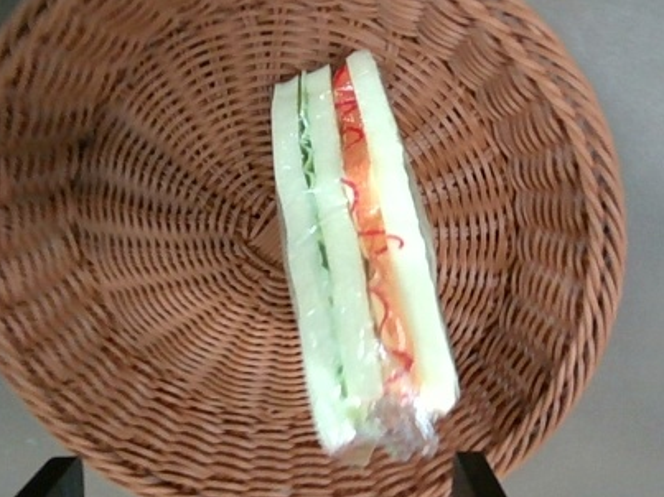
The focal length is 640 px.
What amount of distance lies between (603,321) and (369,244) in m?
0.115

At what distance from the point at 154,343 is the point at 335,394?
16.1 centimetres

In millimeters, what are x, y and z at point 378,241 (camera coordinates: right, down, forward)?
(17, -3, 228)

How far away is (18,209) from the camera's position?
0.300 metres

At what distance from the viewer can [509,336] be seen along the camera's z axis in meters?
0.312

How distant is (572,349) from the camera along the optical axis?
0.894ft

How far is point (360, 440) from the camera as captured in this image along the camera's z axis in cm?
21.4

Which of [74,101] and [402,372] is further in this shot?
[74,101]

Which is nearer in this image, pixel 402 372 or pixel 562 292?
pixel 402 372

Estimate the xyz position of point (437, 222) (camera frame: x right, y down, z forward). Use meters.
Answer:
(0.050, -0.012, 0.300)

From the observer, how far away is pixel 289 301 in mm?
322

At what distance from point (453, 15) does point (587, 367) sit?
0.160m

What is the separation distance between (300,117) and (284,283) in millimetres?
95

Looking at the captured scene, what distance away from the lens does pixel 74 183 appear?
31.9 cm

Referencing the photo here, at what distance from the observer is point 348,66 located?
25.5 cm

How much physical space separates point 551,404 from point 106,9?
255 millimetres

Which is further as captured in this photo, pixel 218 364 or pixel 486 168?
pixel 218 364

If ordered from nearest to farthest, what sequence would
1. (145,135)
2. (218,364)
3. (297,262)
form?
1. (297,262)
2. (145,135)
3. (218,364)

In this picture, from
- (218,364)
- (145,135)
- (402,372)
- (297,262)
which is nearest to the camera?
(402,372)

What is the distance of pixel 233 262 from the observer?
1.043ft

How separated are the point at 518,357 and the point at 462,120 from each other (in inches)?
4.57

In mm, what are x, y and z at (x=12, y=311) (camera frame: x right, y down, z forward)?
(-150, 30, 308)

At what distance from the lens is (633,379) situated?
1.118 ft
